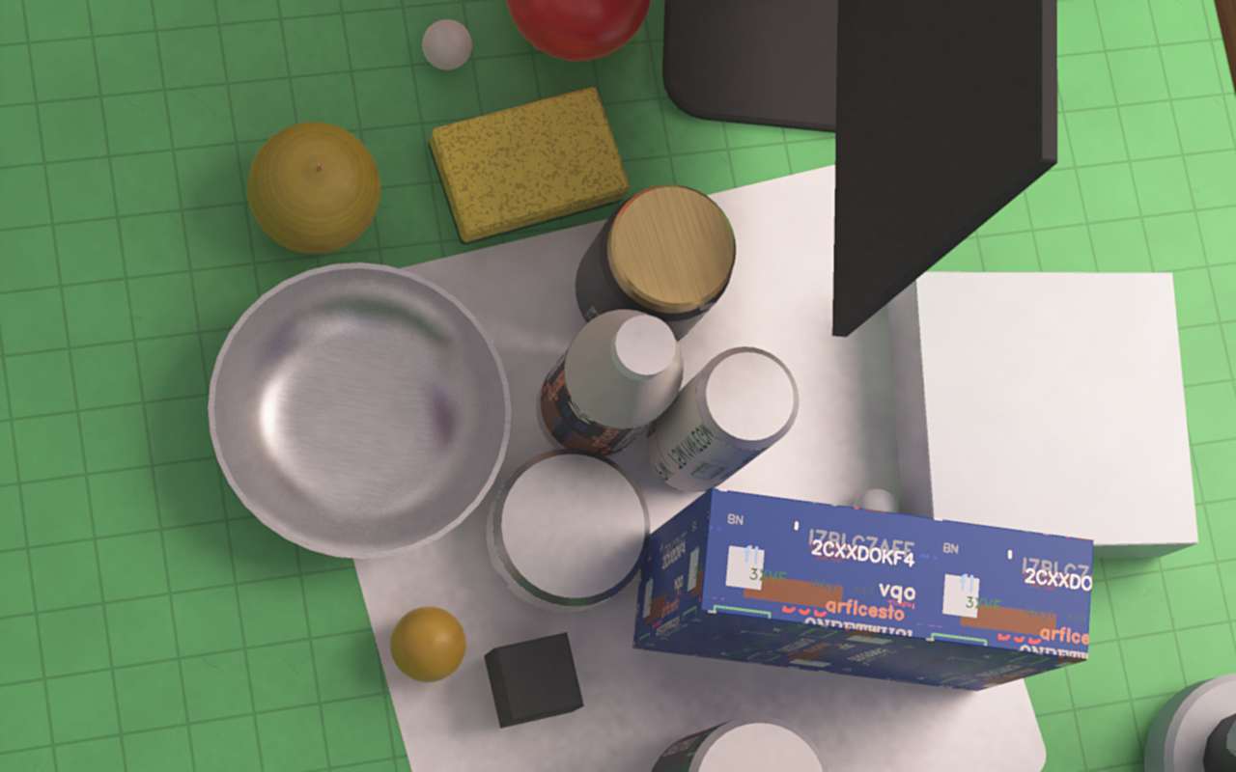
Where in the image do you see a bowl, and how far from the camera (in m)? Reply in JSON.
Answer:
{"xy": [359, 410], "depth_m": 1.324}

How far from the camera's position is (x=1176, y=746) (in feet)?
4.396

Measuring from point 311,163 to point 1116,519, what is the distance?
47.5 cm

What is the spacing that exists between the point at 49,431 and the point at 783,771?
42.3cm

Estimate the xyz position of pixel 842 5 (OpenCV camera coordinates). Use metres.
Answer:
(0.122, -0.207, 1.336)

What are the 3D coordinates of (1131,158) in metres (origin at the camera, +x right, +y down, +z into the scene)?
(0.302, -0.134, 1.450)

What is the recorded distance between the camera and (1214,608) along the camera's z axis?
1399mm

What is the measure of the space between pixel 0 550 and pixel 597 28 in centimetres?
42.1

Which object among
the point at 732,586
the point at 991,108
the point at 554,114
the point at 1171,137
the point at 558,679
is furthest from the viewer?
the point at 1171,137

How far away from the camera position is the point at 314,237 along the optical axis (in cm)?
129.5

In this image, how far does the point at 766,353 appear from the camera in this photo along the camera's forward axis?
1.239m

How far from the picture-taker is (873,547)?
1195 millimetres

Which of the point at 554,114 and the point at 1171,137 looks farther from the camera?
the point at 1171,137

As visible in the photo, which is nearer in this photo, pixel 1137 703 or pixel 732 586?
pixel 732 586

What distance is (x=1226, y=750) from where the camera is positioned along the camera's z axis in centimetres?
131.4

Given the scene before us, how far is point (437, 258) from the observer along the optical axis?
135.5cm

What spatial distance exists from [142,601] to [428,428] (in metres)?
0.177

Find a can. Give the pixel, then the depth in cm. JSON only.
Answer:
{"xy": [722, 419], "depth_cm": 122.5}

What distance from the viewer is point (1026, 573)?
1.207 meters
